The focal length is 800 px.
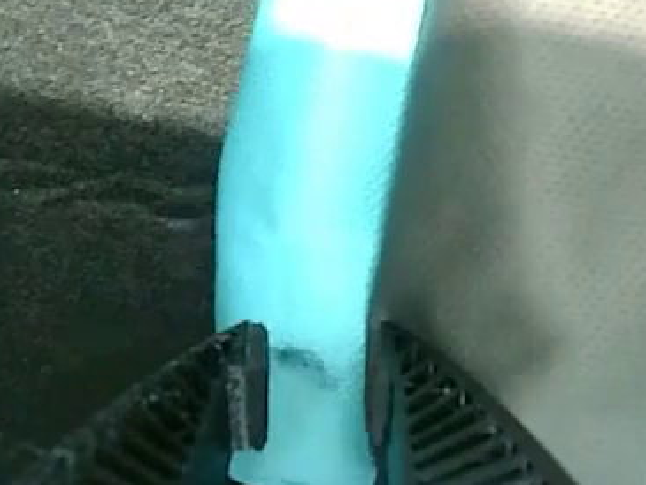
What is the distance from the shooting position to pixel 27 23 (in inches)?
7.43

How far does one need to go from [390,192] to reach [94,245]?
0.308 ft

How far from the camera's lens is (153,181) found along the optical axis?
201 millimetres

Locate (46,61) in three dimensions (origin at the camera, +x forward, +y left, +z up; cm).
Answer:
(19.1, 6.7, 4.4)

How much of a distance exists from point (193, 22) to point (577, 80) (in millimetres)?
99

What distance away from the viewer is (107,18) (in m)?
0.190

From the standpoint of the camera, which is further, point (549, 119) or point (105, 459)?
point (549, 119)

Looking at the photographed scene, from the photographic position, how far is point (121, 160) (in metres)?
0.199

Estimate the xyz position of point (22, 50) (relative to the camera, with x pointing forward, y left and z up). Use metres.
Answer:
(0.190, 0.073, 0.046)

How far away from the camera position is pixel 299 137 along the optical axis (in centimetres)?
14.2

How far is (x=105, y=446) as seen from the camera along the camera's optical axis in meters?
0.102

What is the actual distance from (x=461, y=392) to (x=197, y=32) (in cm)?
11.7

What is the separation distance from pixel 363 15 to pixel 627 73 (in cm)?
4.4

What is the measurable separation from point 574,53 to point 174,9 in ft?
0.330

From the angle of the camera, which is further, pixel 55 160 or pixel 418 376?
pixel 55 160

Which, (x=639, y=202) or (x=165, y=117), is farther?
(x=165, y=117)

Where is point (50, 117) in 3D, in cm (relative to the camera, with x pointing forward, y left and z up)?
(19.5, 6.7, 3.1)

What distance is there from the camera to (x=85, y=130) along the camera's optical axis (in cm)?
19.6

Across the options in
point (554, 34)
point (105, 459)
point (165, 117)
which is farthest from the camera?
point (165, 117)

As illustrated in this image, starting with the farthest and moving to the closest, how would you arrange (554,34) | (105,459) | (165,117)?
1. (165,117)
2. (554,34)
3. (105,459)

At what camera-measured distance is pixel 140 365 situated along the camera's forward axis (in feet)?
0.700

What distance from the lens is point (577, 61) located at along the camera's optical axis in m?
0.131

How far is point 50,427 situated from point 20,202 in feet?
0.203
